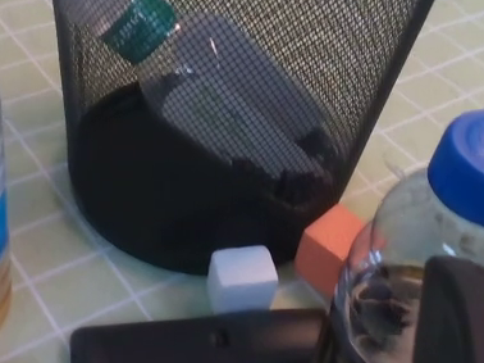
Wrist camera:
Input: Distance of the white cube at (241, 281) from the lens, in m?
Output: From the lens, the white cube at (241, 281) is about 0.415m away.
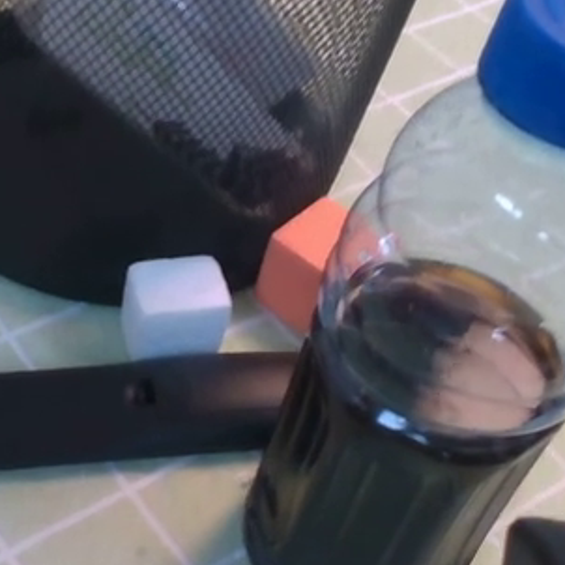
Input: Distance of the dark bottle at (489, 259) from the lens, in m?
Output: From the lens, the dark bottle at (489, 259) is about 0.242m away.
